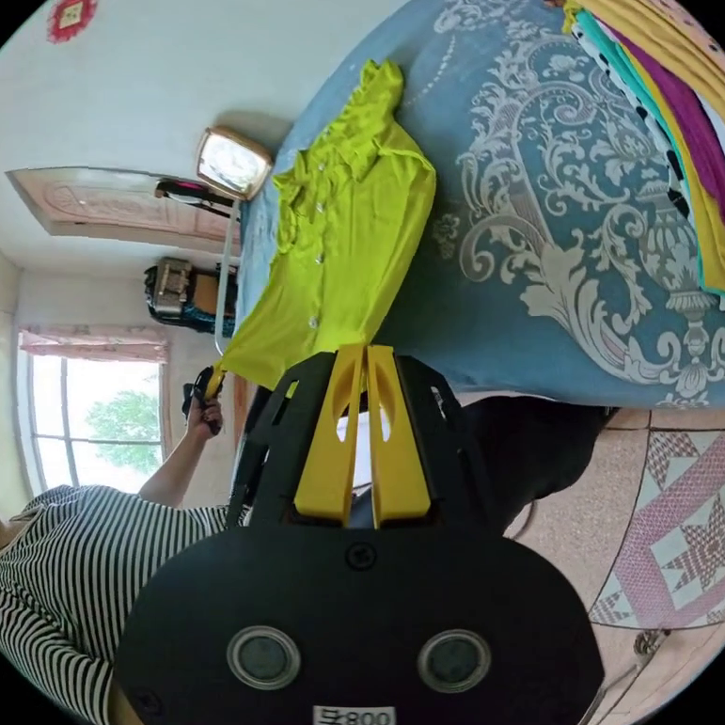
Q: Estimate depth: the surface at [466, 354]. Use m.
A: 0.265 m
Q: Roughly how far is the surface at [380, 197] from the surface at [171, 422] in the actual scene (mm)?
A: 3820 mm
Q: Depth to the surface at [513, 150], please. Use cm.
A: 20.6 cm
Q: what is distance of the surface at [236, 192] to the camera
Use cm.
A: 120.4 cm
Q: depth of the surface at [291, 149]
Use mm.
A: 814 mm
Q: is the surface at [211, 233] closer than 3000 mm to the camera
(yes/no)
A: Yes
